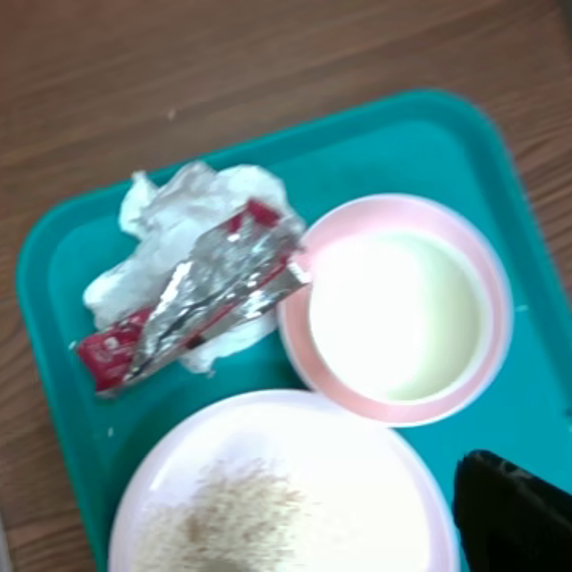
Across and up/down, how far is the teal serving tray @ <412, 143> from where the TCP is pointing?
Answer:
Right by 12.7 centimetres and up by 1.0 centimetres.
lateral offset of the white plate @ <282, 428> from the gripper fingers?
Answer:
Right by 4.0 centimetres.
Estimate how much forward motion is left before the fingertips draw level with the teal serving tray @ <412, 143>.
Answer:
26.3 centimetres.
The white plate @ <282, 428>: how far in front of the fingers, along the direction the hand points?
Answer:
15.9 centimetres.
